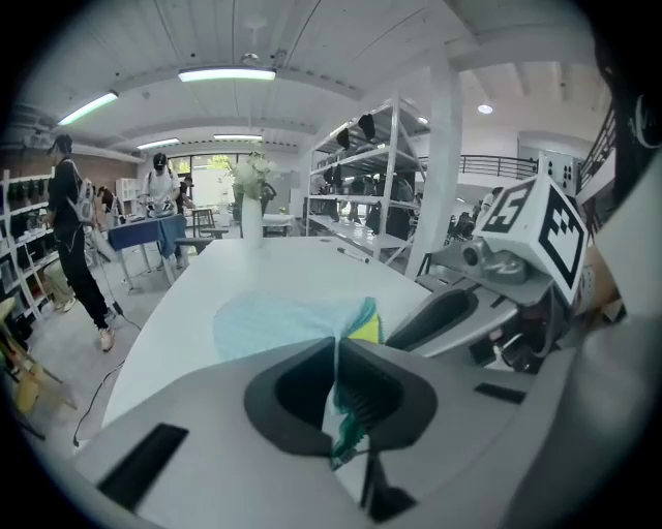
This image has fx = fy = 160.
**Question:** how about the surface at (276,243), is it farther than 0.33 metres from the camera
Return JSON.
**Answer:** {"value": true}

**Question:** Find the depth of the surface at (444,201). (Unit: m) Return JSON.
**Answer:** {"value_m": 1.17}

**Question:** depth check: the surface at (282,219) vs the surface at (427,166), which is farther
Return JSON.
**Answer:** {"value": "surface at (282,219)"}

